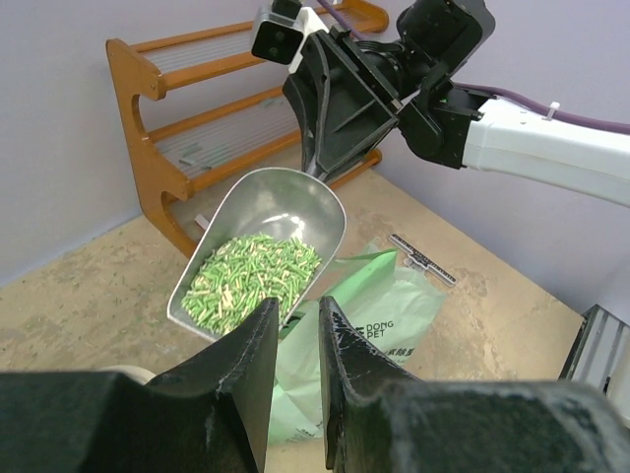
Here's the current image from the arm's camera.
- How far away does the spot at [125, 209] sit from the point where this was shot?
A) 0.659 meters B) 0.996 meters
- A
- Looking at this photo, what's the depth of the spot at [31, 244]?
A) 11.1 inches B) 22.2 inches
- B
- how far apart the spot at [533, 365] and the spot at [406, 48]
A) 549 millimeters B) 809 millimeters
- A
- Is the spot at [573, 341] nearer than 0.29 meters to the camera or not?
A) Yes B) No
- B
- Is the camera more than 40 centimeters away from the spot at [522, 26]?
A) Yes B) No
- A
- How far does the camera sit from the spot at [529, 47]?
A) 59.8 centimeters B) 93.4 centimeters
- A
